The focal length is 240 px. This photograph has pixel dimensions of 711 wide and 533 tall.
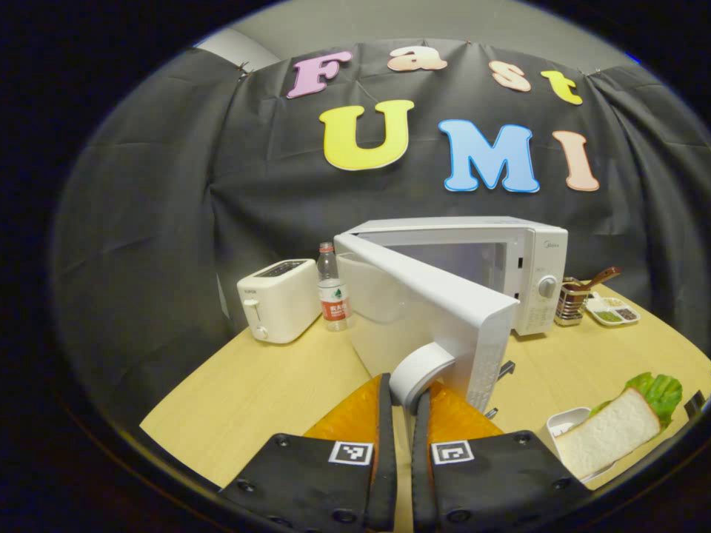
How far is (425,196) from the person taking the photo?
2.385ft

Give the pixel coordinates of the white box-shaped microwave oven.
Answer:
(474, 260)

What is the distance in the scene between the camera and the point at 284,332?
0.54 metres

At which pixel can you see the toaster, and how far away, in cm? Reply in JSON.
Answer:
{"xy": [280, 300], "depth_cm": 52.6}

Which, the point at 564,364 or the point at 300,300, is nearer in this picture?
the point at 564,364

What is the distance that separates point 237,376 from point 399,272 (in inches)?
18.27

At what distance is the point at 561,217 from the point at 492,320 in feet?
2.89

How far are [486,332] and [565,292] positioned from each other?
1.707ft

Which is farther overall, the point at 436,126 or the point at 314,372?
the point at 436,126

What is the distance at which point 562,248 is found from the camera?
0.32 metres

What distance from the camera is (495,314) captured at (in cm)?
9.6

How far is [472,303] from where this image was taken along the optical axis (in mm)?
107

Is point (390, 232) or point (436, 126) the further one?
point (436, 126)

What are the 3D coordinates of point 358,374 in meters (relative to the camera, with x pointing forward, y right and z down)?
(0.411, -0.003, 0.233)

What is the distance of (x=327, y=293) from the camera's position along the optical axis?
57.8 cm

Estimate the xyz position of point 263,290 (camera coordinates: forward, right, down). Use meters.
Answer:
(0.502, -0.209, 0.059)

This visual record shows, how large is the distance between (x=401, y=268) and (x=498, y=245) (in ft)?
1.13

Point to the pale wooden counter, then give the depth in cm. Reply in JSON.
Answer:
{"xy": [258, 386], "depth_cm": 38.8}

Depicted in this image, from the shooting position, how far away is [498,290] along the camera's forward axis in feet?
1.42

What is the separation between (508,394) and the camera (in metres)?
0.27
